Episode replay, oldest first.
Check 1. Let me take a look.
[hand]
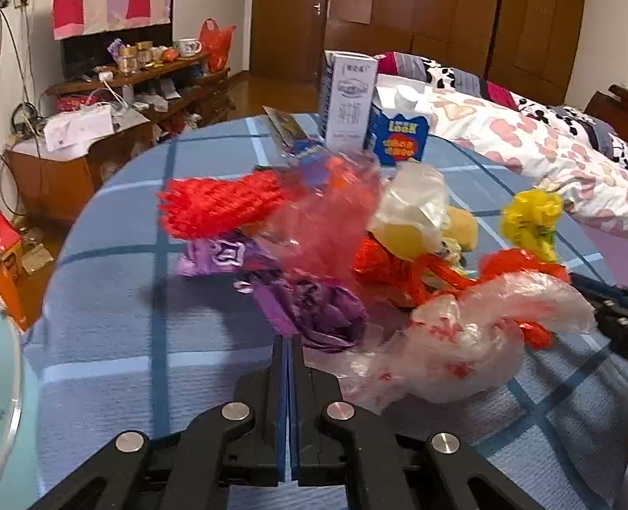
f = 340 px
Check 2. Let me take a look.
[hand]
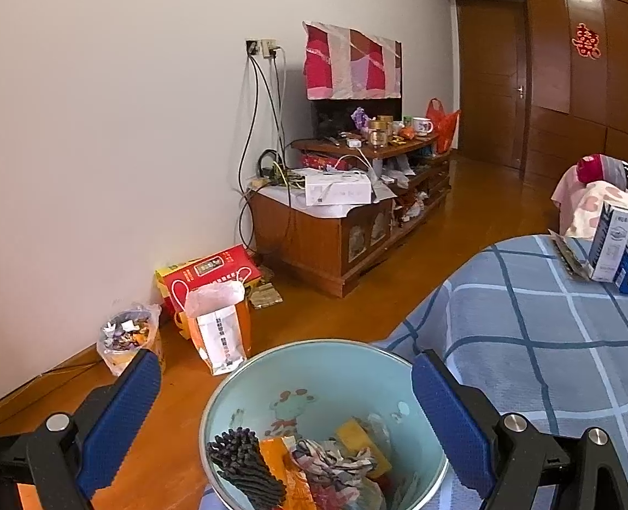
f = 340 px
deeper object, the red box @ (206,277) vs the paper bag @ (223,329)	The red box.
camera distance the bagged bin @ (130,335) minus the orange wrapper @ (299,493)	65.9 cm.
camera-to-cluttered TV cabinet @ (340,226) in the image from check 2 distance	125.2 cm.
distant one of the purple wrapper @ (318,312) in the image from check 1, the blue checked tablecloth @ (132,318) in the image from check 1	The blue checked tablecloth.
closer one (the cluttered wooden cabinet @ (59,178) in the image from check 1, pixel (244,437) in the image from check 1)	Pixel (244,437) in the image from check 1.
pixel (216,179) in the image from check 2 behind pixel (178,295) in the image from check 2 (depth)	28.0 cm.
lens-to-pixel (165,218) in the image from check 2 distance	118.8 cm.
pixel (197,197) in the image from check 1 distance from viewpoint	16.4 cm.
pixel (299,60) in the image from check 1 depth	347.3 cm.
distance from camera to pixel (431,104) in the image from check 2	206.4 cm.
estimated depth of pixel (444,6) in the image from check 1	240.9 cm.
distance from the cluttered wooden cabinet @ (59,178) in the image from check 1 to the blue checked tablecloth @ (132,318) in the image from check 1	113.7 cm.
